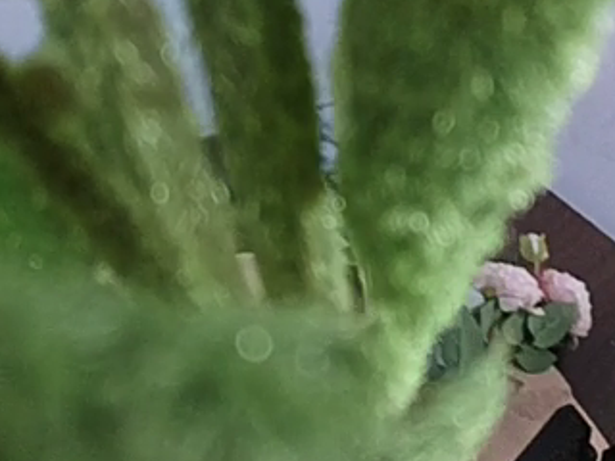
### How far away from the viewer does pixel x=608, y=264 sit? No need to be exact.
That's 676 mm.

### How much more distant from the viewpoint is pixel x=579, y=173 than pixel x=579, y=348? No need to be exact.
218 mm.

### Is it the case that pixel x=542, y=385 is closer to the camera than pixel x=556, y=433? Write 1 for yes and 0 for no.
0

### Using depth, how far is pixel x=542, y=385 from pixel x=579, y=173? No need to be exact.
Around 372 mm.

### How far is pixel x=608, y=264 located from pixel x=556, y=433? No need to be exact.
Around 489 mm, point to point.

